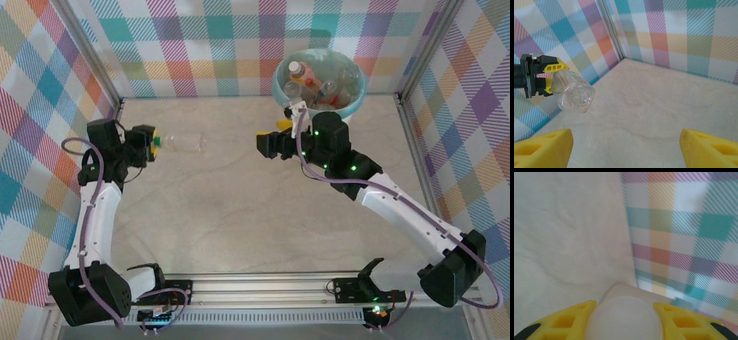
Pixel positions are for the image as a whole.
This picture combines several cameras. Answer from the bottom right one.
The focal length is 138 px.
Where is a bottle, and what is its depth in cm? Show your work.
Pixel: (623, 318)
Edges: (595, 309), (661, 325)
Size in pixels = √((661 − 595)² + (325 − 309)²) = 68 px
Real size ≈ 3.7 cm
Distance from the camera = focal length × real size ÷ size in pixels = 138 × 3.7 ÷ 68 = 7.5 cm
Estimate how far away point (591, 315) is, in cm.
7.3
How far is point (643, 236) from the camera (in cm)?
59.4
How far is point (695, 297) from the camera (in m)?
0.670
